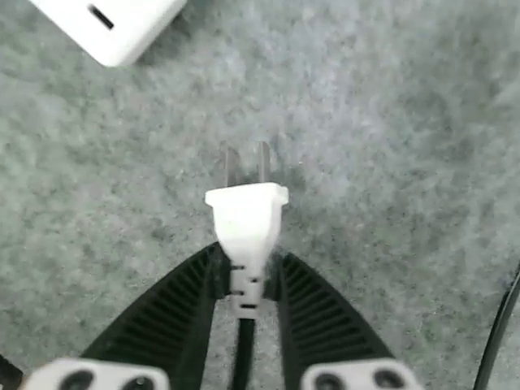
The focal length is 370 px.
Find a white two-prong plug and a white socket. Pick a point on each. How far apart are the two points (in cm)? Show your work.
White two-prong plug: pixel (245, 213), depth ~ 11.7 cm
White socket: pixel (114, 24), depth ~ 9.9 cm
Difference across the image ~ 6.2 cm
Depth difference = 11.7 - 9.9 = 1.8 cm
Distance = sqrt(difference across the image**2 + depth difference**2) = sqrt(6.2**2 + 1.8**2) = 6.5 cm
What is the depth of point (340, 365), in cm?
7.7
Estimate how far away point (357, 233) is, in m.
0.14
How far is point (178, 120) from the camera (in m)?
0.12
